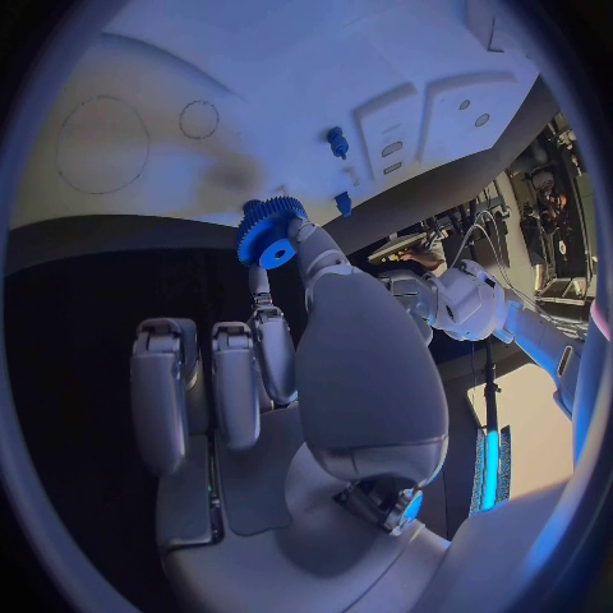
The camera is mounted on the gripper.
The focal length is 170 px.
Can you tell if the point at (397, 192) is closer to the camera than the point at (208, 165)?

no

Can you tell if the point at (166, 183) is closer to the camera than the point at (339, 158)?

yes

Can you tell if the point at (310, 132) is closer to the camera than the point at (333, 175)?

yes

